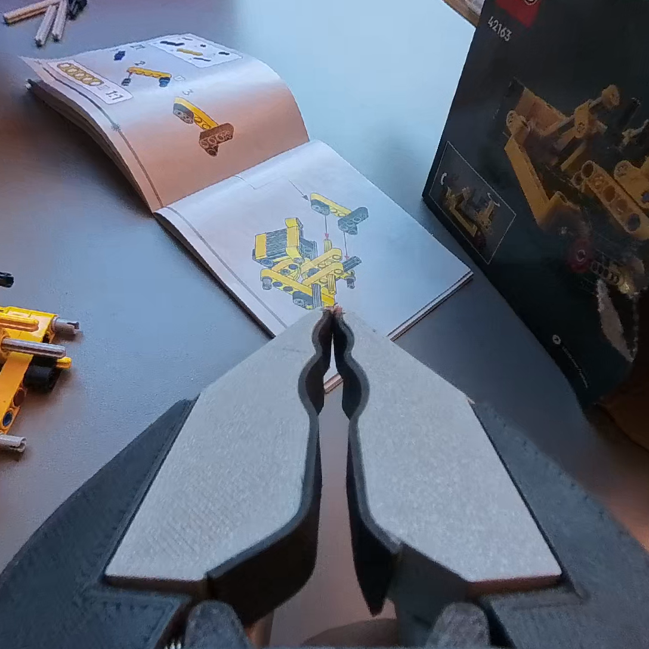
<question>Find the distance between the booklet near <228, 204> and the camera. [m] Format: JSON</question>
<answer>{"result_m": 0.236}</answer>
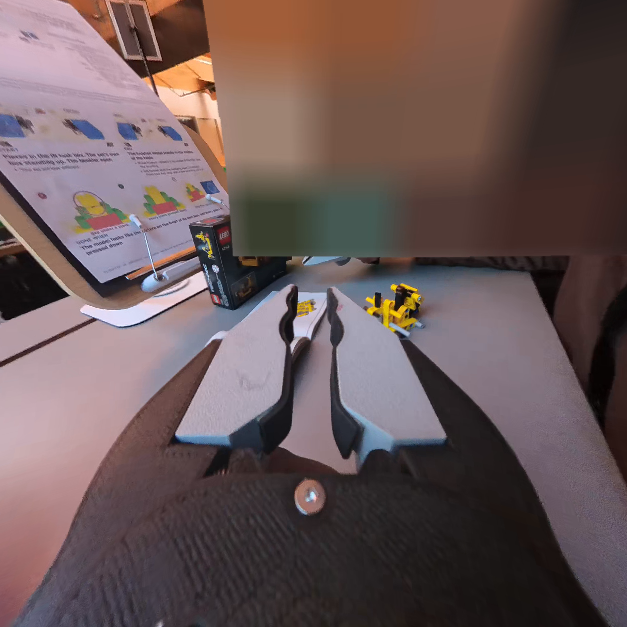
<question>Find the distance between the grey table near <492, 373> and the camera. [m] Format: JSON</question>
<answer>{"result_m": 0.230}</answer>
